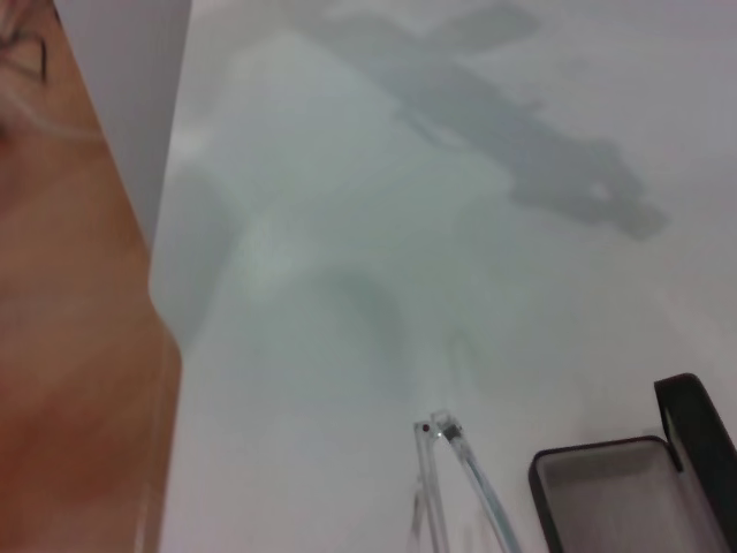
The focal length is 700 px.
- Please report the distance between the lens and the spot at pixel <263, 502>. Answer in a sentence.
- In this image, the depth of the spot at pixel <263, 502> is roughly 30.5 centimeters.
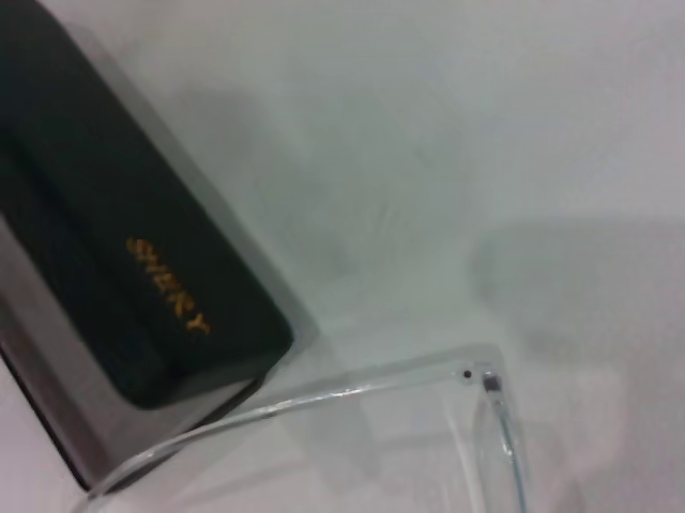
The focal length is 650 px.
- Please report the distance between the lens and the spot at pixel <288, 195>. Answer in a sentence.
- In this image, the depth of the spot at pixel <288, 195> is roughly 24.5 centimeters.
